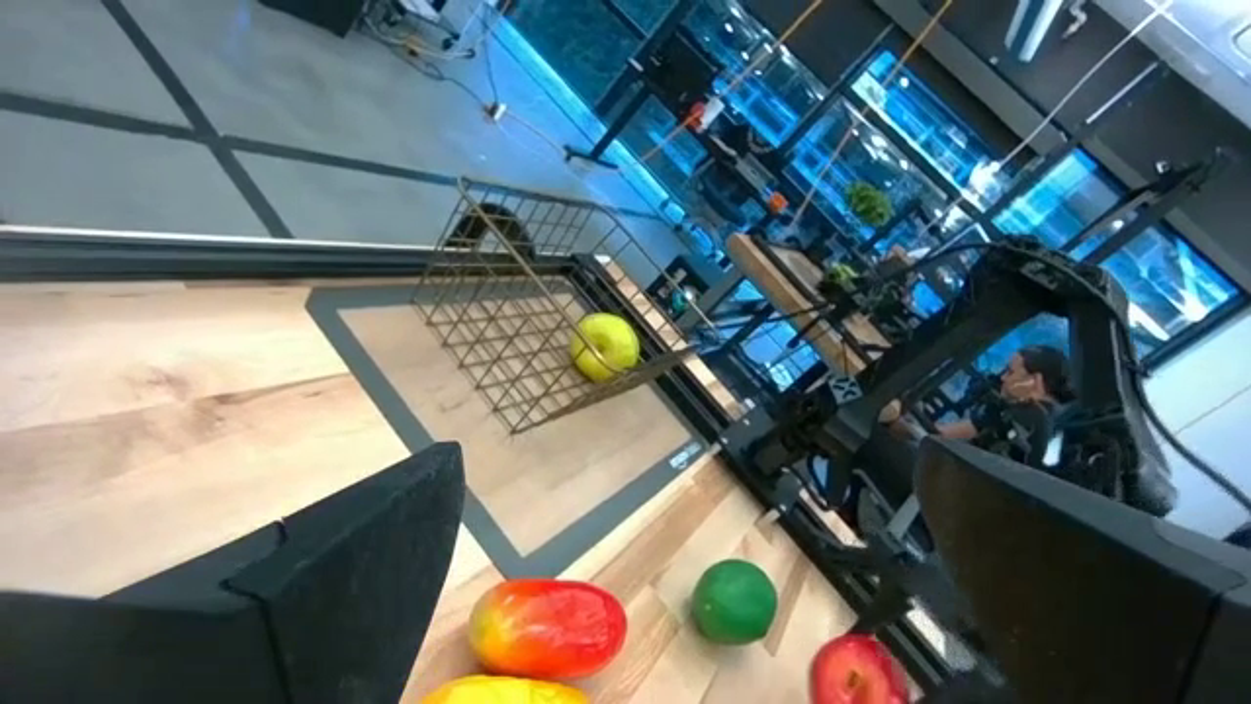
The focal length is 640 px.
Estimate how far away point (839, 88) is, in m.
4.067
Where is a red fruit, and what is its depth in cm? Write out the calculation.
Position in the image: (857, 673)
Endpoints: (812, 669), (900, 669)
Size in pixels = 900 - 812 = 88 px
True size ≈ 7.4 cm
Depth = focal length × true size / size in pixels = 640 × 7.4 / 88 = 53.8 cm
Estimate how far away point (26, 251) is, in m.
0.347
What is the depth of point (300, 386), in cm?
43.1
